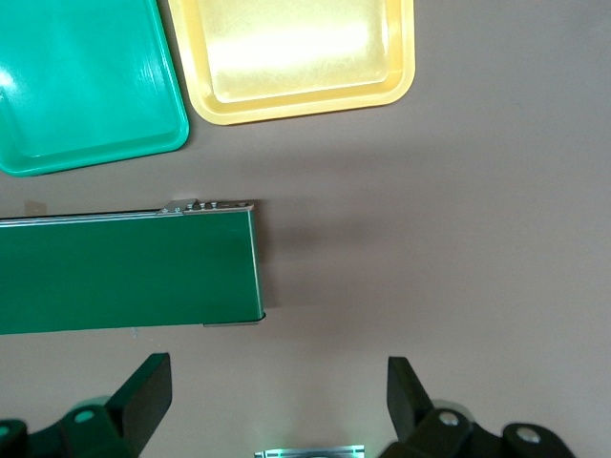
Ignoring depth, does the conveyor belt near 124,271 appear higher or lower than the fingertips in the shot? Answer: higher
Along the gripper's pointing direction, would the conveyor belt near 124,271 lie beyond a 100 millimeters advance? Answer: yes
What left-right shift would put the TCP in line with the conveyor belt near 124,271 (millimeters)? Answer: left: 214 millimeters
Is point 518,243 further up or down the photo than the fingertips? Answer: up
